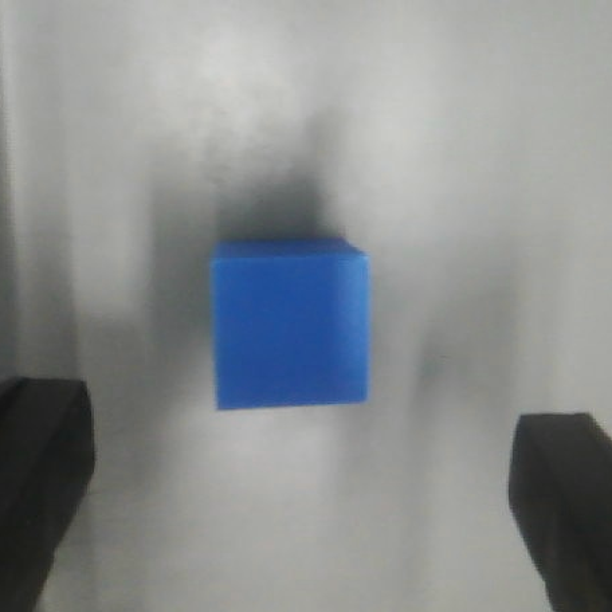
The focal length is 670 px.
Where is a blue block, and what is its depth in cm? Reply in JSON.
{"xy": [291, 301], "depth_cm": 14.5}
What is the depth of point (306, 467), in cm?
19.4
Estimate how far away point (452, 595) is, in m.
0.207
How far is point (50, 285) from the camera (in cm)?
17.5
